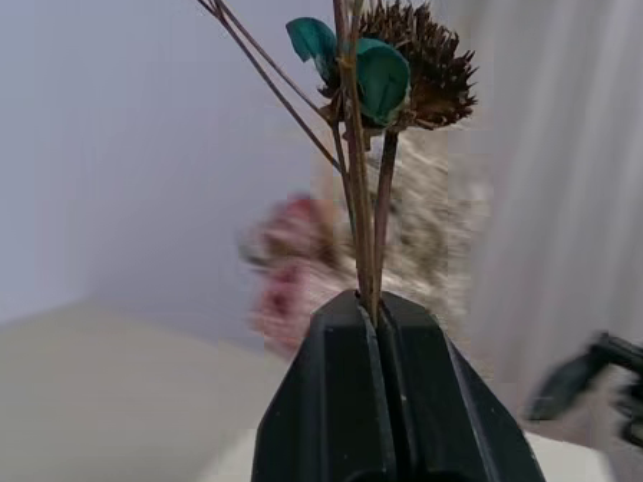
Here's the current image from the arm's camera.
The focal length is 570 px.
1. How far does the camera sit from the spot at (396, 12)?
11 centimetres
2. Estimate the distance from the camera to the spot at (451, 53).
11 centimetres
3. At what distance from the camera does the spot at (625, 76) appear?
123 centimetres
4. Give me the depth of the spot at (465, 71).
11 centimetres
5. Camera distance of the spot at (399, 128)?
11 centimetres
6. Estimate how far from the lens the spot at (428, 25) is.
11 centimetres
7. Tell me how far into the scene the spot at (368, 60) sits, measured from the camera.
10 centimetres
